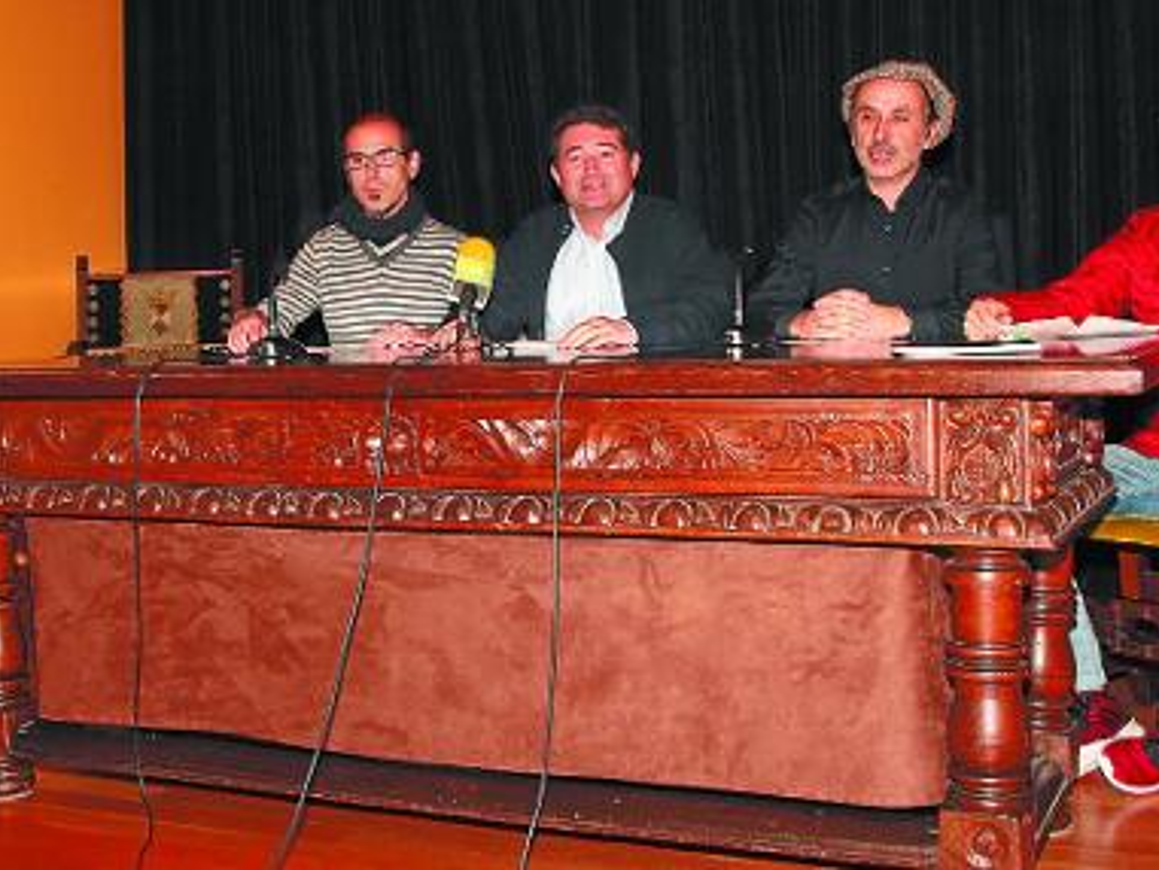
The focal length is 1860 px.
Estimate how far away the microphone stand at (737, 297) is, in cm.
281.1
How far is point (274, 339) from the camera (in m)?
3.14
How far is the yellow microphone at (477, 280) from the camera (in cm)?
277.1
